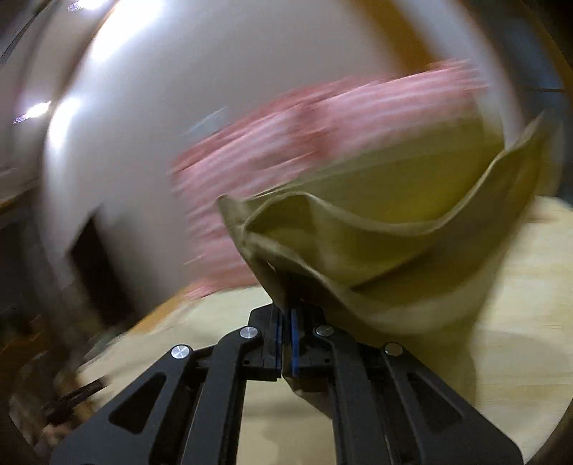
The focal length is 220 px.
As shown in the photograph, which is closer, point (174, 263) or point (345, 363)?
point (345, 363)

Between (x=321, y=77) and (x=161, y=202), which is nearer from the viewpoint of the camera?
(x=321, y=77)

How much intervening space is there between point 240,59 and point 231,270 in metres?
0.654

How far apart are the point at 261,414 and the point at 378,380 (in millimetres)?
189

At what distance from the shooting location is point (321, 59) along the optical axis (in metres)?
0.471

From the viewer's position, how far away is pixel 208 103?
605 millimetres

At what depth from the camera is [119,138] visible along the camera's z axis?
0.768 m

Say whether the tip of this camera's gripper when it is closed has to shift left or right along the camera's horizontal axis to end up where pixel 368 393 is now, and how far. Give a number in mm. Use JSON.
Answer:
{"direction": "right", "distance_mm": 22}

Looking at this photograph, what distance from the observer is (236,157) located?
55.6 centimetres

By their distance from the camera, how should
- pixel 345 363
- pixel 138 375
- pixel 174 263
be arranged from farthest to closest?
pixel 174 263, pixel 138 375, pixel 345 363

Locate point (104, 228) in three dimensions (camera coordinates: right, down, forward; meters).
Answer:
(-1.077, -0.034, 0.971)

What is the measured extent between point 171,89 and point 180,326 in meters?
0.810

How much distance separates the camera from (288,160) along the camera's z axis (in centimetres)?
49.7

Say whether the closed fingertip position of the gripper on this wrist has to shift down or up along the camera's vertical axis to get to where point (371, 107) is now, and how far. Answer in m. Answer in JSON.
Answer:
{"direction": "up", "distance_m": 0.295}

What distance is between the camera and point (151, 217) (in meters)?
0.876

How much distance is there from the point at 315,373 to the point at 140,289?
1.427 m

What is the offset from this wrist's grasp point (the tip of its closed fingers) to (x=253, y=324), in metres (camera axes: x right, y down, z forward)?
(-0.016, 0.003, -0.040)

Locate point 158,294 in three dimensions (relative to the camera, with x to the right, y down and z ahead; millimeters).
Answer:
(-721, 338, 1058)

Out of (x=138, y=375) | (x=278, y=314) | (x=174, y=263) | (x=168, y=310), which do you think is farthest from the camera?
(x=174, y=263)

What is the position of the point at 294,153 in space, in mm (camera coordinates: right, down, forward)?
(18, -188, 490)

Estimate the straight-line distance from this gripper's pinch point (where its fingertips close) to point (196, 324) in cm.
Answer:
38.9

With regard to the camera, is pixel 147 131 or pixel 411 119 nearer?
pixel 411 119

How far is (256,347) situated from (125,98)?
120.1 centimetres

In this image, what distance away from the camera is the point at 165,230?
34.76 inches

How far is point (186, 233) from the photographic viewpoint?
84.8cm

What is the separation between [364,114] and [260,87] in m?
0.339

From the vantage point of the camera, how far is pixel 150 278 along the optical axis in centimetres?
103.3
